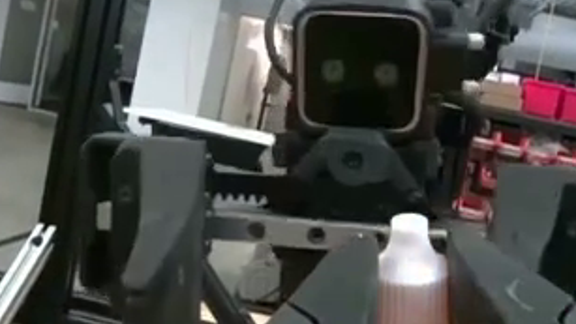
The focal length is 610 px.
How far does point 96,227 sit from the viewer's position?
8.01 inches

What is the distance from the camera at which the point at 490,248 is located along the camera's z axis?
9.2 cm

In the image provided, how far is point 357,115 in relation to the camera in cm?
21.2

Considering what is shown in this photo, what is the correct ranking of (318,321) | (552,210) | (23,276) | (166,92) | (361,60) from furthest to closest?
(166,92) → (23,276) → (361,60) → (552,210) → (318,321)

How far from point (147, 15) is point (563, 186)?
5176 millimetres

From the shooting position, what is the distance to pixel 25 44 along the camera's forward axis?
4856 mm

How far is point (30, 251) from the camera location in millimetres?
629

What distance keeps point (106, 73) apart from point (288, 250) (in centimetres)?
47.7

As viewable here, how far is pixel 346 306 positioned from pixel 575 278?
134mm

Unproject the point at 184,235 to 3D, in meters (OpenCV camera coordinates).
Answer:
(-0.029, 0.021, 0.181)

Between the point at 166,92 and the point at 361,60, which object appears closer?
the point at 361,60

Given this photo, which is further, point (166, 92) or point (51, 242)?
point (166, 92)

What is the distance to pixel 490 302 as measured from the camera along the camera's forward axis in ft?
0.244

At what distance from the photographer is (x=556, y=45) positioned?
4.411 meters

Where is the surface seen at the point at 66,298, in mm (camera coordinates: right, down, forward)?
(-227, 142, 656)

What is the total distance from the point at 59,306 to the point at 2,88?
186.05 inches

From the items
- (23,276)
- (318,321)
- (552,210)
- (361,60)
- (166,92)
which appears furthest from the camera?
(166,92)

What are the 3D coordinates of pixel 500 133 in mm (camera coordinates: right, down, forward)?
(796, -105, 2187)

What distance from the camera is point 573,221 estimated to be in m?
0.177

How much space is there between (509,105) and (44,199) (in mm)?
1893

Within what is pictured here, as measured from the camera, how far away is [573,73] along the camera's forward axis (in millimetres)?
4382

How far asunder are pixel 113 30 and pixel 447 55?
0.494 metres

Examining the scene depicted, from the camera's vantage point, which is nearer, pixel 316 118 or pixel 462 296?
pixel 462 296
